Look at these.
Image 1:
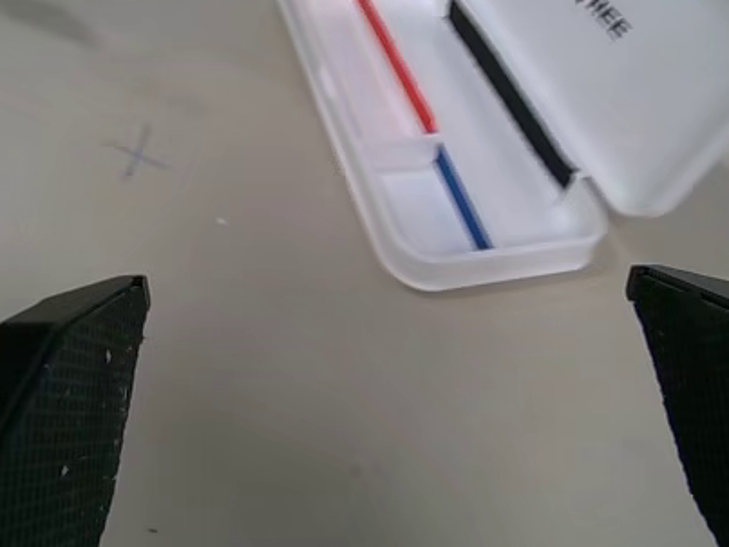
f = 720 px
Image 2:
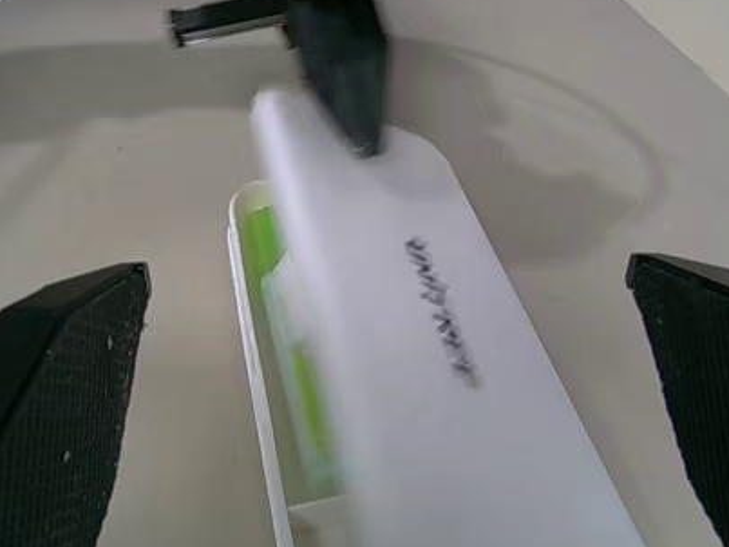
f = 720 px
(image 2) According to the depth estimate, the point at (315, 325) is 201 mm from the camera.
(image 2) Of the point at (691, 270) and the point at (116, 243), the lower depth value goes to the point at (691, 270).
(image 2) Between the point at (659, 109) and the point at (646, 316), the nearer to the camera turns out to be the point at (646, 316).
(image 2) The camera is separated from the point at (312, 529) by 199 mm.
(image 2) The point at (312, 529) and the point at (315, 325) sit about 56 mm from each other.
